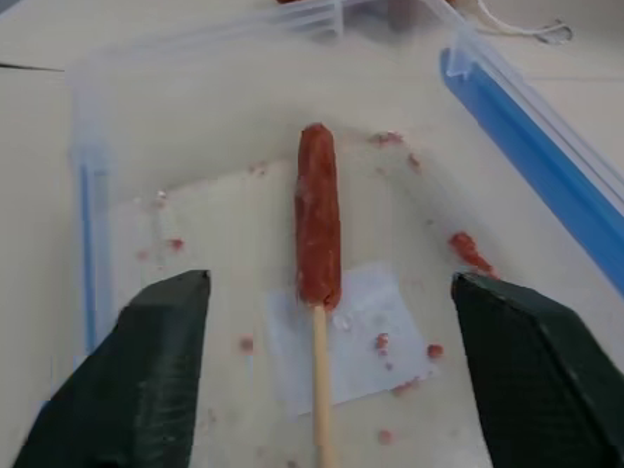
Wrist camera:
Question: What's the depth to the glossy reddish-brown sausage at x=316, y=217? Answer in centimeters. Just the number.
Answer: 20.7

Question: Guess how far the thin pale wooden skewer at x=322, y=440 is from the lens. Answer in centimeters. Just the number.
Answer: 15.9

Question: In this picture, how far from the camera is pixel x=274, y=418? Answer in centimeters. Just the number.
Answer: 16.6

